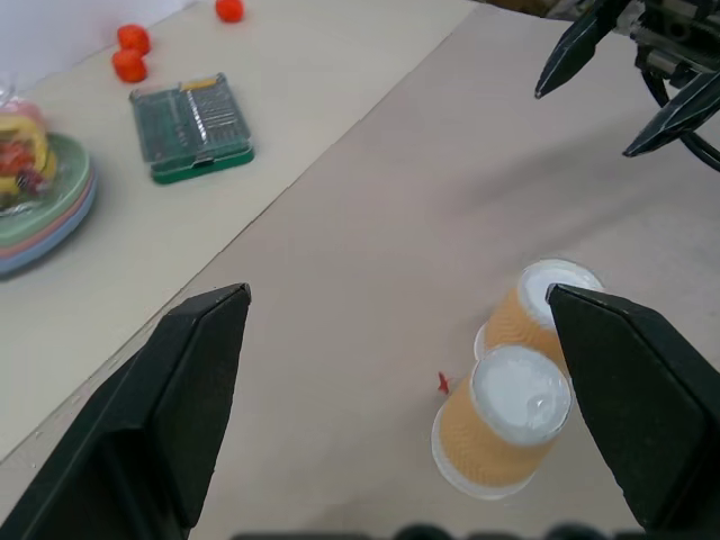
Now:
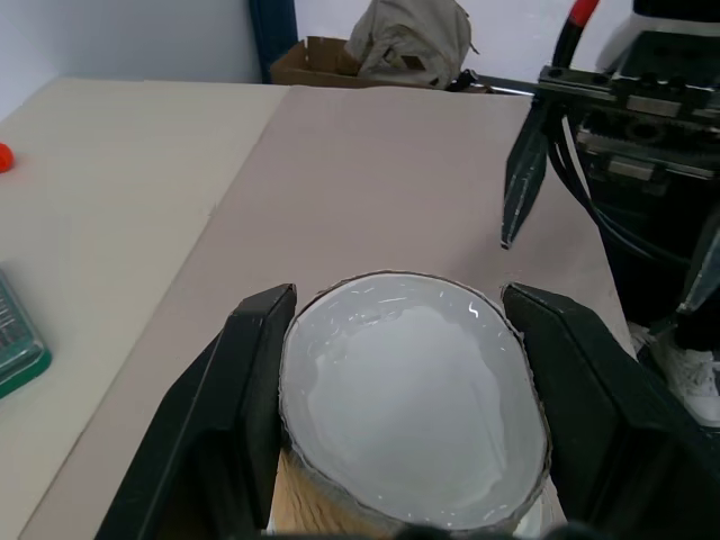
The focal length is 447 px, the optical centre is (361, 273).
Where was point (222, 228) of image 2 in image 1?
[395, 103]
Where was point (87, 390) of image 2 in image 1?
[273, 182]
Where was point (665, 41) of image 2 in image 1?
out of view
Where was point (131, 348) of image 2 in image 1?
[308, 165]
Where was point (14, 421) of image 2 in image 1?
[224, 185]
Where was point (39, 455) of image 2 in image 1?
[238, 210]
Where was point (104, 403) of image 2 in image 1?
[284, 193]
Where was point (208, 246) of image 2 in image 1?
[381, 113]
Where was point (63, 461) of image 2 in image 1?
[252, 218]
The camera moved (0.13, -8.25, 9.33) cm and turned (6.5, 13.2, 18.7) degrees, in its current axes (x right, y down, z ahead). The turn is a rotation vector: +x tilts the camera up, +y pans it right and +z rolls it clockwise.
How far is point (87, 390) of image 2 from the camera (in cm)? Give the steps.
Match in image 1: (273, 182)
Lens distortion: small
With the camera's turn undone = (273, 182) rotated by (-6.5, -13.2, -18.7) degrees = (144, 280)
Shift in y = 280 - 390 = -110 px
Pixels from centre = 280 - 273 = 7 px
Depth = (focal length × move down - pixels from centre × move ahead) / shift = (447 × (-8.25) - 7 × 9.33) / (-110) = (-3687.75 - 65.31) / (-110) = -3753.06 / (-110) = 34.1 cm
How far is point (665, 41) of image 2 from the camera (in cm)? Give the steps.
Match in image 1: out of view, so can't triangulate
Estimated depth ≈ 16.4 cm
